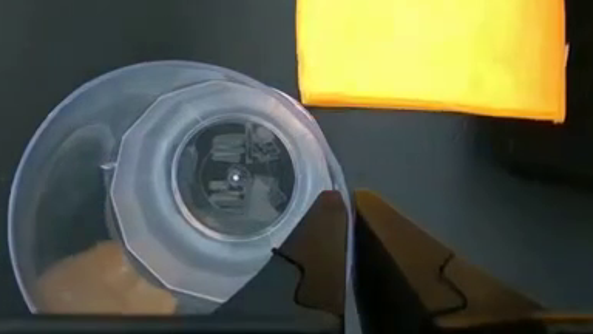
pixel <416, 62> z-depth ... 0.357 m.
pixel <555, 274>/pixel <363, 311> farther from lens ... Pixel <555, 274>.
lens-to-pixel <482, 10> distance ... 0.357 m.
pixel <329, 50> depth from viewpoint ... 0.355 m.
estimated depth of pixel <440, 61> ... 0.357 m.
